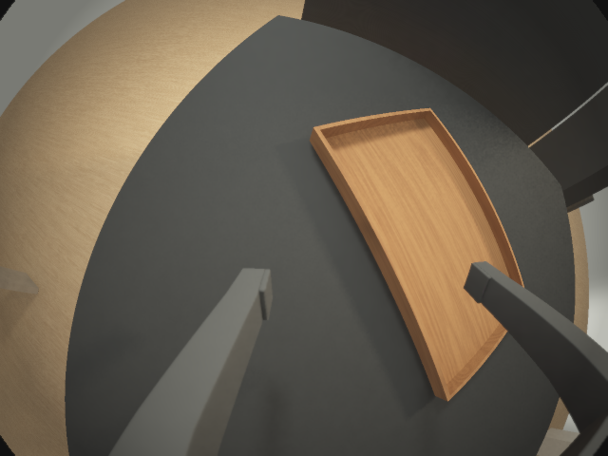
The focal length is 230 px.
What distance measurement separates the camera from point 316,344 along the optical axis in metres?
0.141

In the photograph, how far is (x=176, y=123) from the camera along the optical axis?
0.174m

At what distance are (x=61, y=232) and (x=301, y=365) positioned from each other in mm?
1399

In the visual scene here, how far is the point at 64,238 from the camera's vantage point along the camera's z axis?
709 millimetres

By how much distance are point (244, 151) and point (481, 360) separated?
0.278 m

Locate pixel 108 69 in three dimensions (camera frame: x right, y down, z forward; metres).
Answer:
(-1.622, -1.314, 1.068)

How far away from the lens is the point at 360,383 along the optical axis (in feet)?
0.446

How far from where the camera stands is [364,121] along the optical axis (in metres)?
0.186

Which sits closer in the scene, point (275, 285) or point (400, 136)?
point (275, 285)

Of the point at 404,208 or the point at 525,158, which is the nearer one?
the point at 404,208

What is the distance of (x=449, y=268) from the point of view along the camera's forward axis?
0.172 meters

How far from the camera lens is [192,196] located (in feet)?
0.515

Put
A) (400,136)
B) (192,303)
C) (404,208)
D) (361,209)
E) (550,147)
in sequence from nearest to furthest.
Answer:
(192,303)
(361,209)
(404,208)
(400,136)
(550,147)

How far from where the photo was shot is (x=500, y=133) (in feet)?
0.904

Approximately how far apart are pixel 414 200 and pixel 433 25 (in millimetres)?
497

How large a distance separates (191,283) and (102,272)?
8.2cm

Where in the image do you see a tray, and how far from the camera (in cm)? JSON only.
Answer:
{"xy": [423, 232], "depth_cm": 17.7}

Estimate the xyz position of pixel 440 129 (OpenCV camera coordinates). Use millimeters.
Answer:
(156, -112, 213)
